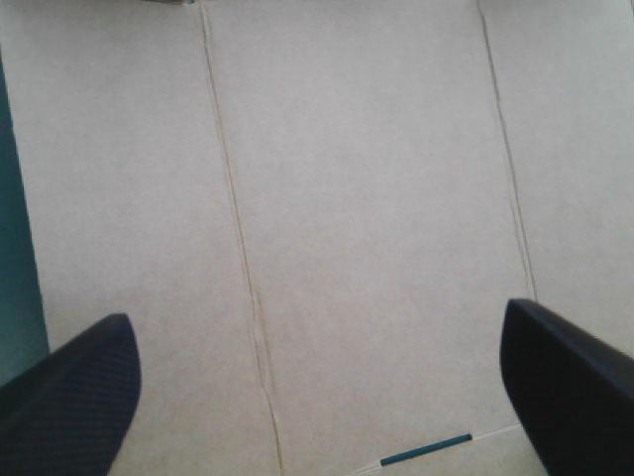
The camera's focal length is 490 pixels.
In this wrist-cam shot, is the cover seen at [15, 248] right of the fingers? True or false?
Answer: false
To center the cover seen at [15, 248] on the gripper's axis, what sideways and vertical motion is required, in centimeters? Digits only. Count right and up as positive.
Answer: (-15.5, -3.6)
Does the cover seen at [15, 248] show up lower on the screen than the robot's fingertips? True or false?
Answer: false
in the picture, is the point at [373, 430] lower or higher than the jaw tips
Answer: lower
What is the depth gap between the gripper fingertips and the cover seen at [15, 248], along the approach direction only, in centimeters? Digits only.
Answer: 13.5
